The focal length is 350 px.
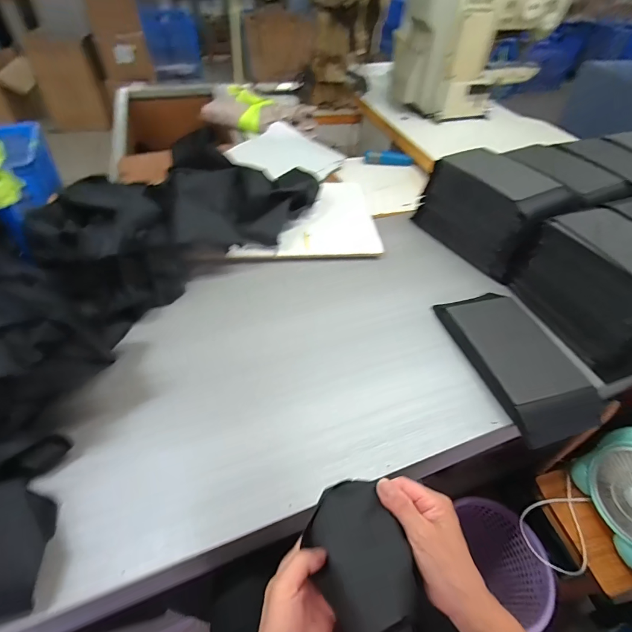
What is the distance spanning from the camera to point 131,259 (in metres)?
0.633

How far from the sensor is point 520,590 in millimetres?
887

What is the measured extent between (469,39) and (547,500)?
1.336 metres

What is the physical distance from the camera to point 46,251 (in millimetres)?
557

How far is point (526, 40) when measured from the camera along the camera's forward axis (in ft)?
4.089

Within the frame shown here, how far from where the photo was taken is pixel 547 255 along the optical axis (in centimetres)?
67.2

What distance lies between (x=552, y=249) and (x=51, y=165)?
1800 mm

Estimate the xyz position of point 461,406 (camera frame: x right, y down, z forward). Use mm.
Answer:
(371, 230, 903)

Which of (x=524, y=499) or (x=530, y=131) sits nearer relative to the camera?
(x=524, y=499)

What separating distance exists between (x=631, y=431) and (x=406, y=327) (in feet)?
1.624

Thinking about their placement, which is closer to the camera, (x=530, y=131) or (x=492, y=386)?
(x=492, y=386)

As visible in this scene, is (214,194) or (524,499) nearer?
(214,194)

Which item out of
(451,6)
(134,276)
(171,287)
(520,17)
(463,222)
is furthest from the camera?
(520,17)

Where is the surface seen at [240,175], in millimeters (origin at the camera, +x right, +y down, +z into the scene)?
(-163, -303, 762)

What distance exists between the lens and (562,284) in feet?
2.152

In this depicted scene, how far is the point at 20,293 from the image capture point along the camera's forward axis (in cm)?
48.7

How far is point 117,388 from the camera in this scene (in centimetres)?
59.9

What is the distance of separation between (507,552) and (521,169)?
0.924 m

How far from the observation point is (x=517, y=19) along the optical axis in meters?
1.182

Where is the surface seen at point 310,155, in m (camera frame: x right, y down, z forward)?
(-0.016, -0.503, 1.105)

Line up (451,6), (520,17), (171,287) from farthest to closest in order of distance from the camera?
(520,17) > (451,6) > (171,287)

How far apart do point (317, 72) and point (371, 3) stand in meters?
0.426

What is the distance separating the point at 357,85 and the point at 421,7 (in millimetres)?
278
